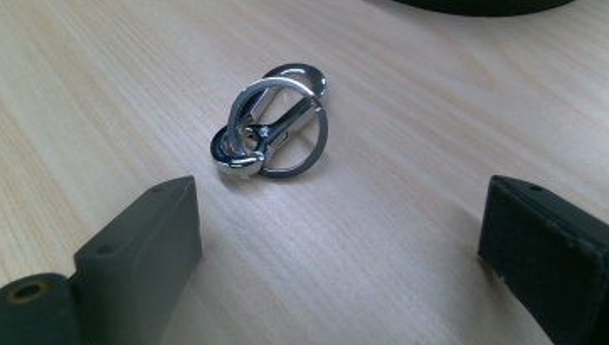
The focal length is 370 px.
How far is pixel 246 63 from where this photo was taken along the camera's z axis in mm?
138

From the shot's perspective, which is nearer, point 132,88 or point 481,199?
point 481,199

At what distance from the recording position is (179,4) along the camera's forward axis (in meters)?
0.16

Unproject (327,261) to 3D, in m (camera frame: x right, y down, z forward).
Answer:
(0.006, 0.025, 0.101)

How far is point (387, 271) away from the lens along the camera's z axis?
99 mm

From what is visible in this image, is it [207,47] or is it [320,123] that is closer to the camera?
[320,123]

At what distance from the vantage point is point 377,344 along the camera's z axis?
9.1 centimetres

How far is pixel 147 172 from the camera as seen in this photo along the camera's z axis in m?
0.12

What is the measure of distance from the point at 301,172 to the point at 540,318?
0.229 feet

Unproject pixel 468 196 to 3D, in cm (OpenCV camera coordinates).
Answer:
(5.0, 0.7, 11.0)

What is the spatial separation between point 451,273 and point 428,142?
43 millimetres

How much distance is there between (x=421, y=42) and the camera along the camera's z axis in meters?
0.14

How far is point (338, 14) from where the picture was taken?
0.15 m

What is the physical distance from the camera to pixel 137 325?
0.06m

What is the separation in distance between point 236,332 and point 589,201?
0.11 m

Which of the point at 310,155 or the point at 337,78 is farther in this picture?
the point at 337,78

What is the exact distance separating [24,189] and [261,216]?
0.246ft
